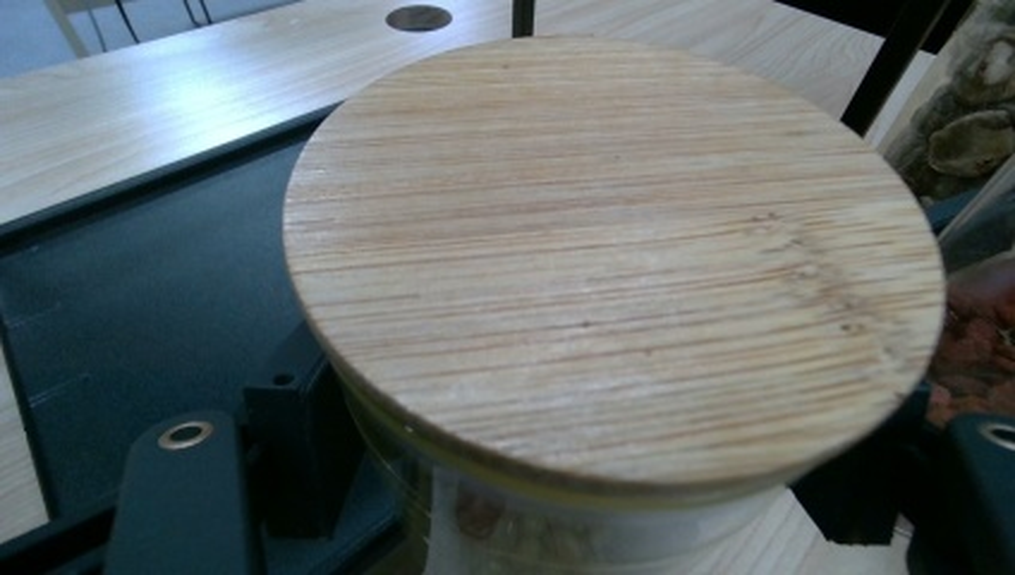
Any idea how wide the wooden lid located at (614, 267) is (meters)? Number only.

0.079

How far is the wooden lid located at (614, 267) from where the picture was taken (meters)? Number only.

0.062

